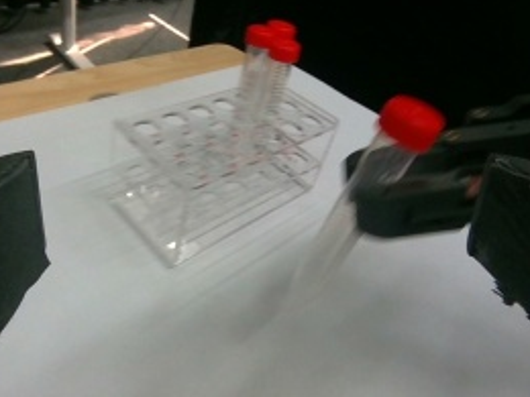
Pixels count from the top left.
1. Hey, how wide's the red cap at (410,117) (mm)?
It measures about 20 millimetres.
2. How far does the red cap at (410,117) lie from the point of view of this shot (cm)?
15.4 centimetres.
